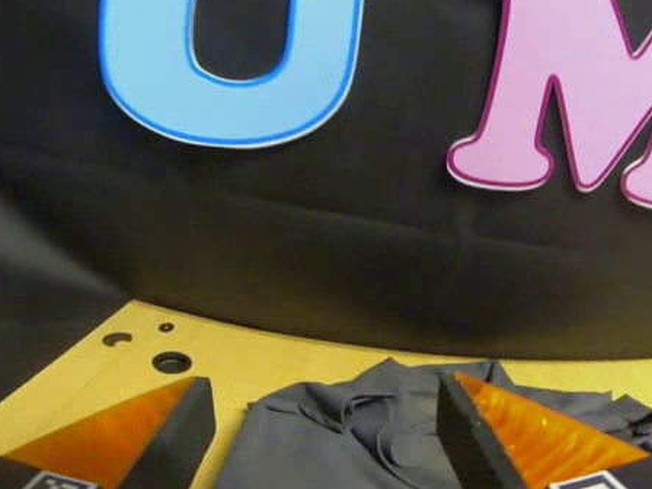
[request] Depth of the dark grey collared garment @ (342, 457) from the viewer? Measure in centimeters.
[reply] 43.3 cm.
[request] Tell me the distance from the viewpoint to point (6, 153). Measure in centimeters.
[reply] 52.3 cm.
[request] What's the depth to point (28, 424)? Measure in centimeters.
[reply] 40.8 cm.
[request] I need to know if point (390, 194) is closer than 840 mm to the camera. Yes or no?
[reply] Yes.
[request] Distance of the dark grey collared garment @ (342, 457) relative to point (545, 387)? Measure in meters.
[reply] 0.293 m.
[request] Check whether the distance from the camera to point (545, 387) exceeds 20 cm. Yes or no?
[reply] Yes.
